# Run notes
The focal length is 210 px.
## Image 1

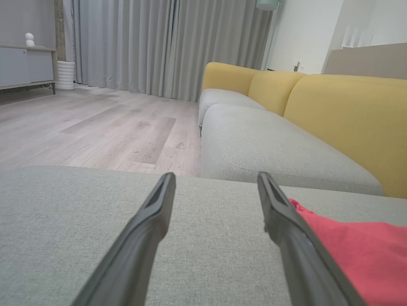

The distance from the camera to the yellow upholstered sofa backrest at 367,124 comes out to 78 centimeters.
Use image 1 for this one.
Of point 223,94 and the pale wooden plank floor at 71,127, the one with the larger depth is point 223,94.
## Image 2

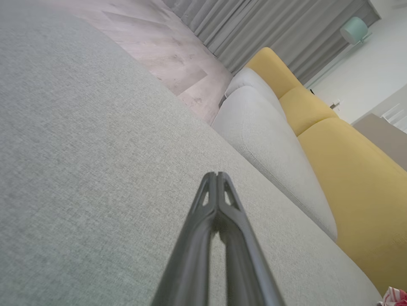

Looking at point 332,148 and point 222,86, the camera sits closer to point 332,148.
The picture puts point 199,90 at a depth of 174 centimeters.
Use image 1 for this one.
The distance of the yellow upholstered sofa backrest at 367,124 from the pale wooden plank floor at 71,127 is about 182 centimeters.
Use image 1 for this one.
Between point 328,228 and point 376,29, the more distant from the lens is point 376,29.
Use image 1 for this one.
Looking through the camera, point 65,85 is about 277 centimeters away.
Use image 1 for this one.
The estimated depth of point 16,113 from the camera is 169 centimeters.
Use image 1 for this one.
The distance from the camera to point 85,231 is 24 centimeters.
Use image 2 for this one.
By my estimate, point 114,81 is 27 centimeters from the camera.
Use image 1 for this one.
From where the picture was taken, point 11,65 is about 183 centimeters away.
